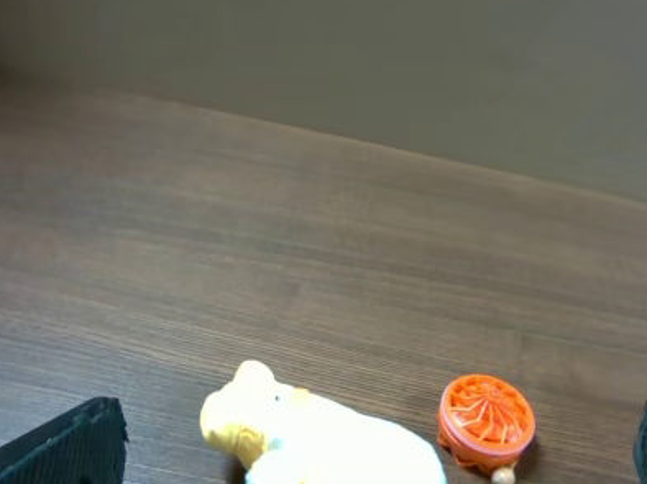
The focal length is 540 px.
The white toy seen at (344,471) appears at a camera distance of 19.6 cm.
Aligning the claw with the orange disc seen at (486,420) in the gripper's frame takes 5.5 cm to the right and 14.2 cm down.
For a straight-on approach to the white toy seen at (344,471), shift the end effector 1.4 cm to the left and 9.3 cm down.
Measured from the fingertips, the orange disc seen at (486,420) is 20.8 cm away.
